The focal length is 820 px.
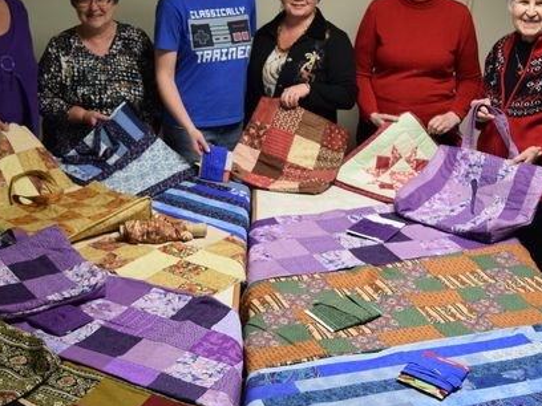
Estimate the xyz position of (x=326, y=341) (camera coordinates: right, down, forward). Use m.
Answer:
(0.13, 0.33, 1.97)

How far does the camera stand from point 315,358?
190 centimetres

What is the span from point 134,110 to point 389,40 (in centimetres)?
96

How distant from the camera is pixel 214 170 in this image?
9.80 feet

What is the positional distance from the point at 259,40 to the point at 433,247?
106cm

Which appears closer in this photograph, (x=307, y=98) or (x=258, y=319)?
(x=258, y=319)

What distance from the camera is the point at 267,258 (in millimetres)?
2428

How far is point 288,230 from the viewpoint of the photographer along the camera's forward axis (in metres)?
2.62

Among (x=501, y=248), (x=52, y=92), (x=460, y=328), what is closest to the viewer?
(x=460, y=328)

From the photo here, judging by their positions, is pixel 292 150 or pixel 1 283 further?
pixel 292 150

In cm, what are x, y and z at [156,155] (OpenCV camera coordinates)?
(-41, -17, 294)

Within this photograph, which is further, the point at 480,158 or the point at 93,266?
the point at 480,158

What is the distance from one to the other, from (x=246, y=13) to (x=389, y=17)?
52cm

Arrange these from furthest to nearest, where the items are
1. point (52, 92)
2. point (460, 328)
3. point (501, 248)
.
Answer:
1. point (52, 92)
2. point (501, 248)
3. point (460, 328)

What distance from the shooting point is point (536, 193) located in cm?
253

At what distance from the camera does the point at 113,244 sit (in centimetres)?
245

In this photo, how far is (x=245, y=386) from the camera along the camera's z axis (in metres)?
1.84

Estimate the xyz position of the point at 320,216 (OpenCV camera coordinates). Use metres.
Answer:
(0.16, 0.05, 2.73)

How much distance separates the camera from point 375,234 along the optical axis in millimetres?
2585

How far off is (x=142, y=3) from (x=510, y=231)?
6.48 feet

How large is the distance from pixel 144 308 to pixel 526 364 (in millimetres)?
928

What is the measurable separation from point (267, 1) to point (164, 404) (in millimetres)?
2411

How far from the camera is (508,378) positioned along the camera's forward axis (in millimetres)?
1847
